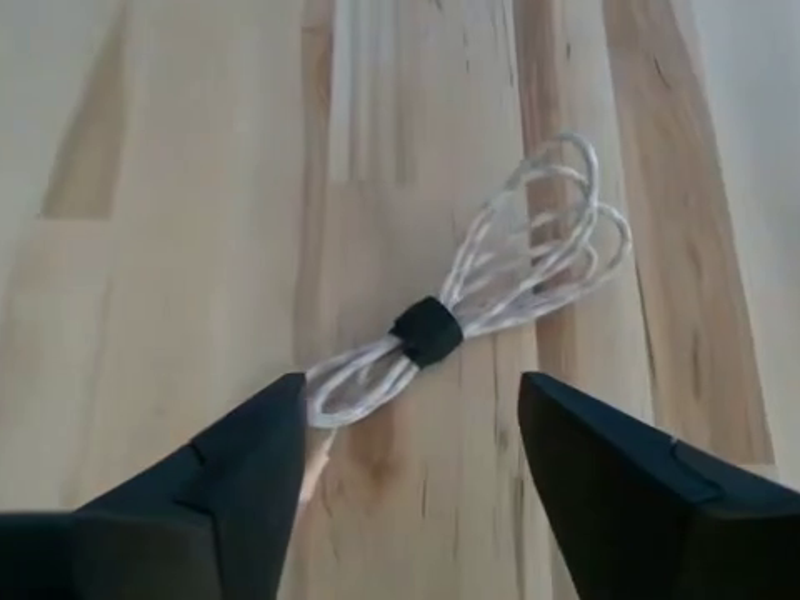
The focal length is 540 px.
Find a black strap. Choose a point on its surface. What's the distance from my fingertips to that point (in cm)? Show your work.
Where the fingertips would meet: at (423, 391), depth: about 10.9 cm
Black strap: at (429, 332), depth: about 20.2 cm
Ahead = object depth - fingertip depth = 20.2 - 10.9 = 9.3 cm
Right of the fingertips: about 1.1 cm
Down from the fingertips: about -0.6 cm
Total distance = sqrt(ahead^2 + right^2 + down^2) = sqrt(9.3^2 + 1.1^2 + (-0.6)^2) = 9.4 cm
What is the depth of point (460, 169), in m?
0.24
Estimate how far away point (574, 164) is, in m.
0.24
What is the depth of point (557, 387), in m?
0.10
